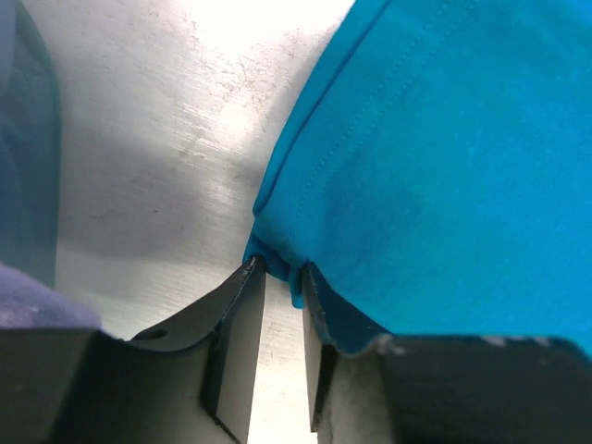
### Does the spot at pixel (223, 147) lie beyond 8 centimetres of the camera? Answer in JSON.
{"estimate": true}

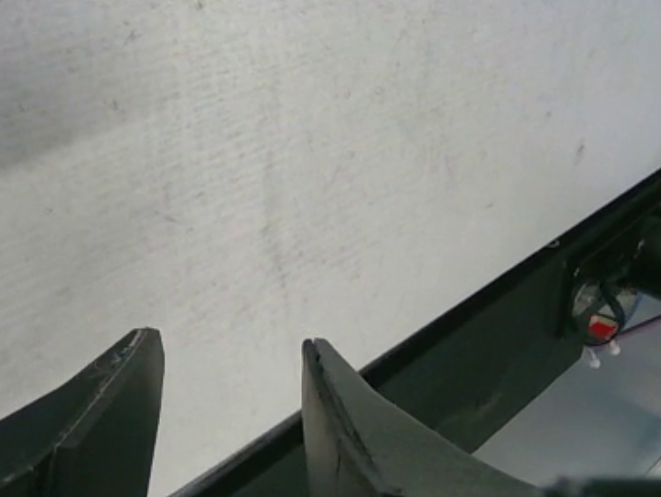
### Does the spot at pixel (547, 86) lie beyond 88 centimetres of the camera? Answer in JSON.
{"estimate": false}

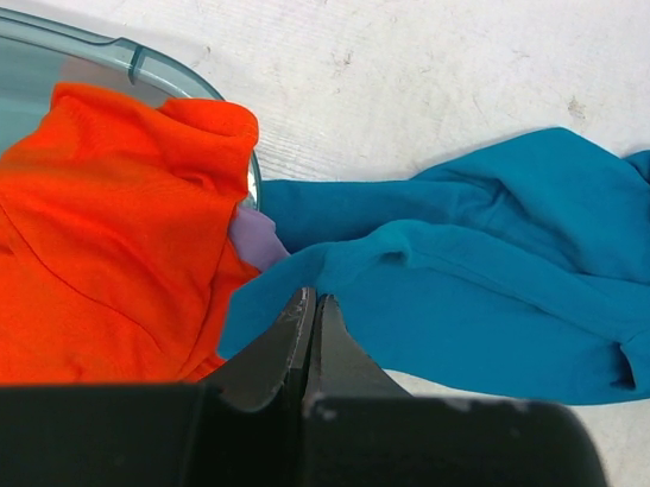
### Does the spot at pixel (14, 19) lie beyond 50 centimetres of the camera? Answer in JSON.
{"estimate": false}

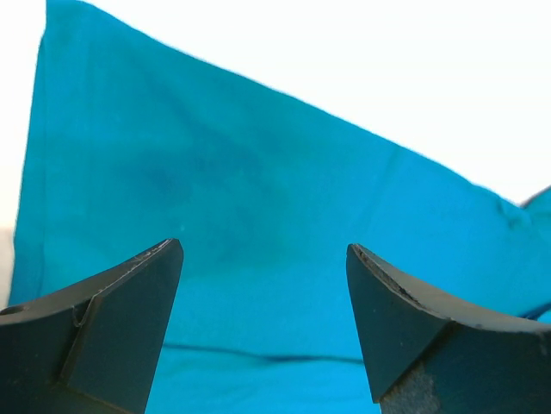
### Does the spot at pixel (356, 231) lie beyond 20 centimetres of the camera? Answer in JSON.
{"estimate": true}

